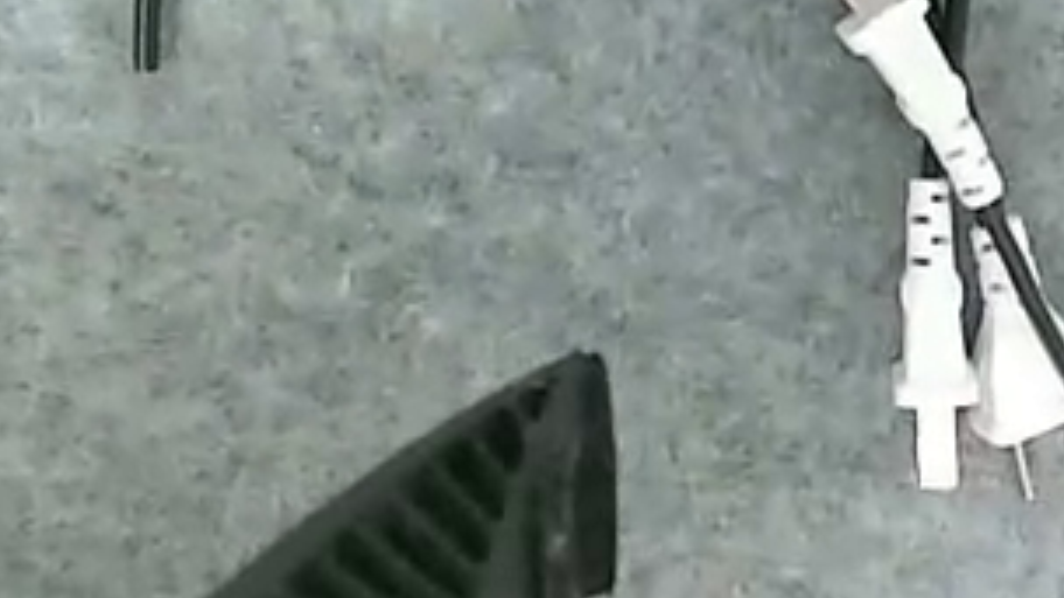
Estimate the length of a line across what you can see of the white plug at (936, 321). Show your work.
Real size: about 5.3 cm
Endpoints: (936, 180), (936, 487)
Size in the image = 487 - 180 = 307 px
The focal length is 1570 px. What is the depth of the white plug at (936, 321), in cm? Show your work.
Depth = focal length * real size / size in the image = 1570 * 5.3 / 307 = 27.1 cm
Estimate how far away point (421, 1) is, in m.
0.25
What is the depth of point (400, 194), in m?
0.26
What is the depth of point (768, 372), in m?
0.28
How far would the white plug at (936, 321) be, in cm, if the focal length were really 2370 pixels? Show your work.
Depth = focal length * real size / size in the image = 2370 * 5.3 / 307 = 40.9 cm
